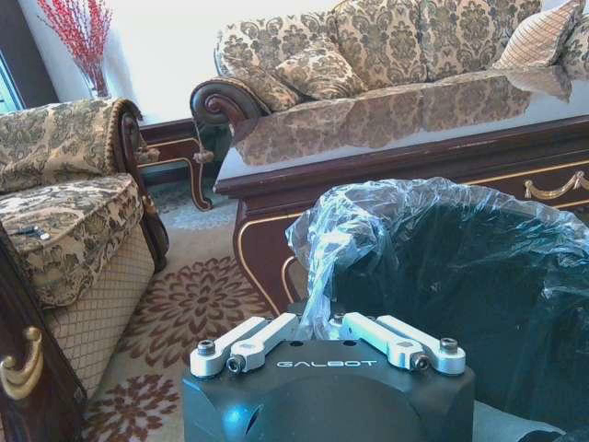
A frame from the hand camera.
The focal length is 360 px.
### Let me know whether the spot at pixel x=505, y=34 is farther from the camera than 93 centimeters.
yes

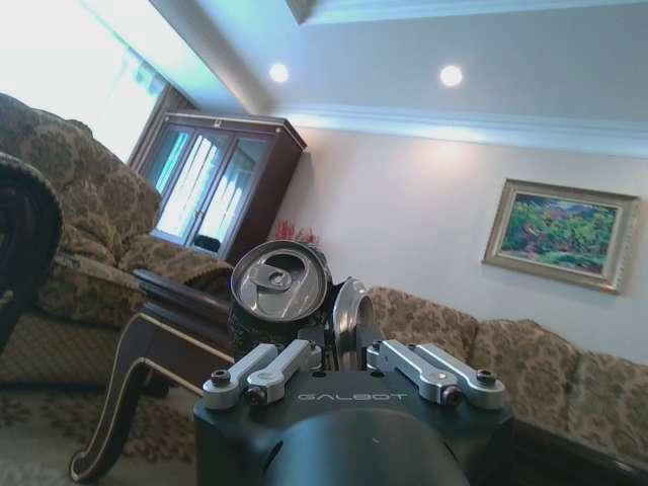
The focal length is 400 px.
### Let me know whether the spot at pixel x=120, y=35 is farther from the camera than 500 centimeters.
no

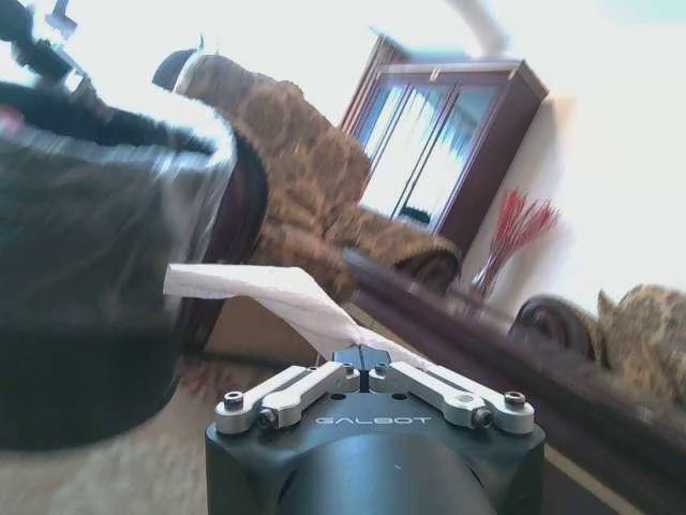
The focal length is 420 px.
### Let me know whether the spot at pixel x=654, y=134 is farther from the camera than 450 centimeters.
no

